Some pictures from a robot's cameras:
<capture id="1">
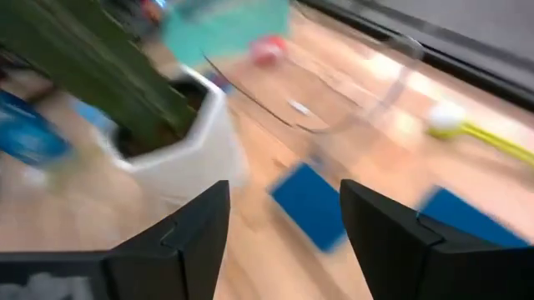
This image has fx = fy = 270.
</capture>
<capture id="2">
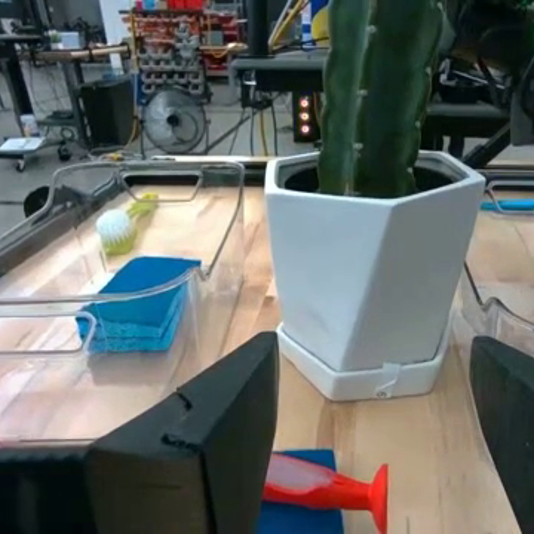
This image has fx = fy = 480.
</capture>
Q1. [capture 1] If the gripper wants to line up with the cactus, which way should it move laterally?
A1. left

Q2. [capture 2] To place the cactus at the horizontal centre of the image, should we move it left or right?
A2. left

